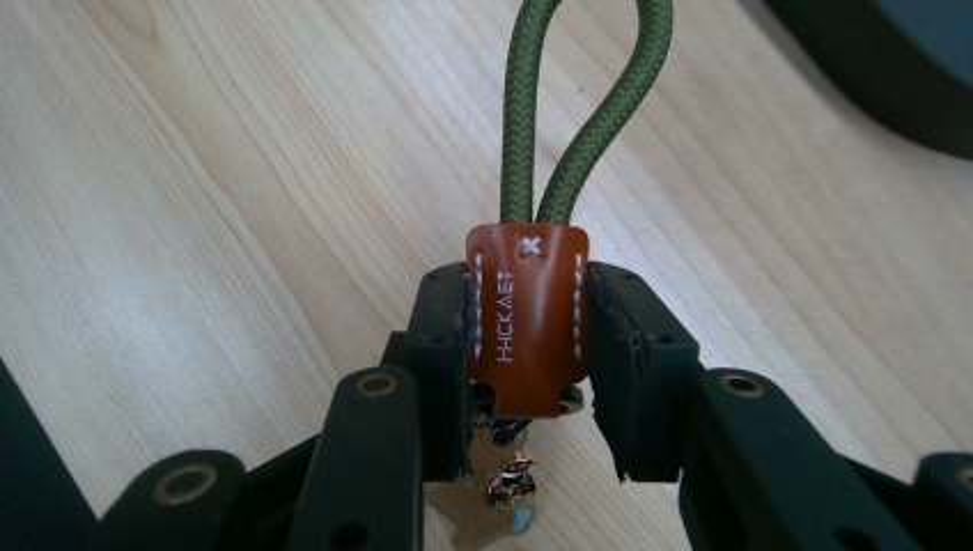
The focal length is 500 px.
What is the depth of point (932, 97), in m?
0.15
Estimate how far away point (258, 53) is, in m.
0.17
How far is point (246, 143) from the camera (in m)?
0.17
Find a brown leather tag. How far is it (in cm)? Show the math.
Position in the image: (524, 258)
Opposite edges: (526, 223), (526, 416)
Apparent size = 416 - 223 = 193 px
True size ≈ 3.2 cm
Depth = focal length · true size / apparent size = 500 · 3.2 / 193 = 8.3 cm
